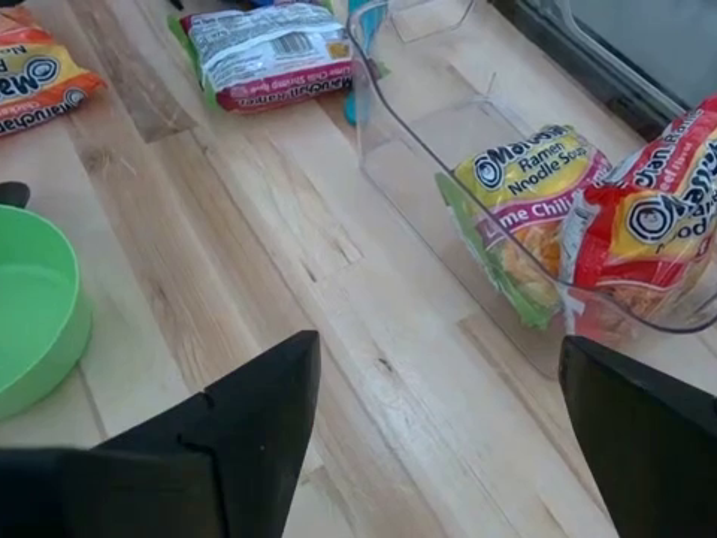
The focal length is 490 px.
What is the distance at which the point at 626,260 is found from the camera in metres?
0.23

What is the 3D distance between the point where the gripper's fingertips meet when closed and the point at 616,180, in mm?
181

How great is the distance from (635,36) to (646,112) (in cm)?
203.8

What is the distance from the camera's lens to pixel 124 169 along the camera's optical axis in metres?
0.35

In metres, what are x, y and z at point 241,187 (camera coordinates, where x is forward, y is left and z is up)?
(0.351, 0.082, 0.058)

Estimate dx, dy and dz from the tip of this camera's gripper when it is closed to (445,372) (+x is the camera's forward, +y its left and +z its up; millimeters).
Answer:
(179, -33, -43)

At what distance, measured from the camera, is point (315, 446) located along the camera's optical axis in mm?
263

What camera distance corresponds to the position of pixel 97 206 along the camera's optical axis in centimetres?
33.8

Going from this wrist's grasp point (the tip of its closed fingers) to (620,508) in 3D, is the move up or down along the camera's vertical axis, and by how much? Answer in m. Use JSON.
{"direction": "down", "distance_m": 0.022}

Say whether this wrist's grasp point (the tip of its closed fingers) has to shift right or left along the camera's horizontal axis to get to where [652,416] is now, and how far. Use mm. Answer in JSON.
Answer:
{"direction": "right", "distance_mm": 26}

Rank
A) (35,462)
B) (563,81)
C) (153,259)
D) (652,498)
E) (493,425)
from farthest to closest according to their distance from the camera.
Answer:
(563,81) > (153,259) > (493,425) > (652,498) > (35,462)

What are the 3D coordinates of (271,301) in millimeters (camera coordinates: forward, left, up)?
(307, 54, -20)

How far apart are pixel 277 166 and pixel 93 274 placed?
5.50 inches

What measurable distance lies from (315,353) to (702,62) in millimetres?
2484

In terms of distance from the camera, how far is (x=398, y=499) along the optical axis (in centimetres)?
25.1

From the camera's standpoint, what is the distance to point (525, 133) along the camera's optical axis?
0.39 m

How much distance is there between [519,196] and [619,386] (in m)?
0.23

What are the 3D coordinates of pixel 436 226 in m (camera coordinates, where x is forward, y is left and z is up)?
(0.340, -0.056, 0.030)

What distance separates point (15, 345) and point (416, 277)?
0.769 feet

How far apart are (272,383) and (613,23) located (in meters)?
2.49

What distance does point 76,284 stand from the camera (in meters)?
0.26

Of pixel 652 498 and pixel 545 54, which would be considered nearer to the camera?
pixel 652 498

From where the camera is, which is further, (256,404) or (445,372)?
(445,372)

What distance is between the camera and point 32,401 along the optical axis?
0.26m

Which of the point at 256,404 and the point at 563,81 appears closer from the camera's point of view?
the point at 256,404

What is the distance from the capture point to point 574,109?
41.2 centimetres

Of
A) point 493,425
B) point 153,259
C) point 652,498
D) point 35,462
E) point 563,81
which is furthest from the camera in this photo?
point 563,81
